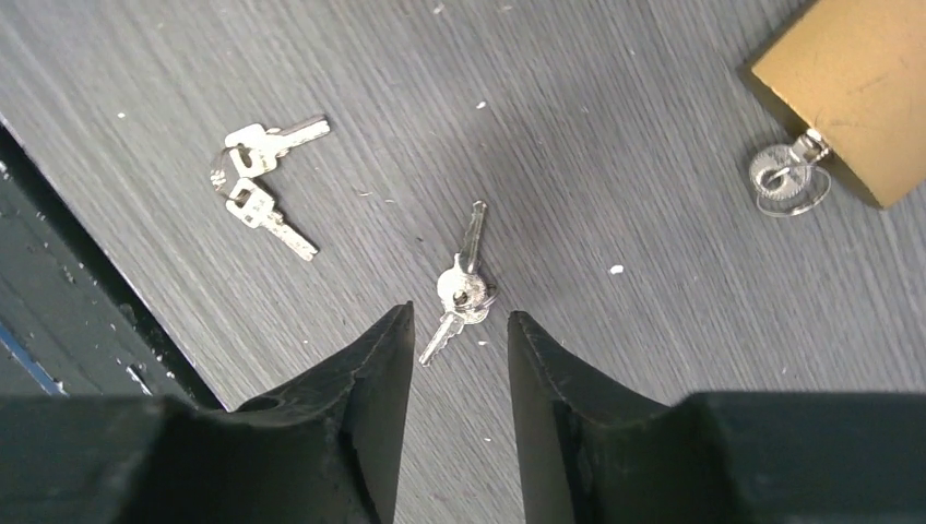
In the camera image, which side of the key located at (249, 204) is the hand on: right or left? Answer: Right.
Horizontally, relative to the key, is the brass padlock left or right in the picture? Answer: Right.
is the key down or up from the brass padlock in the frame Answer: Down.
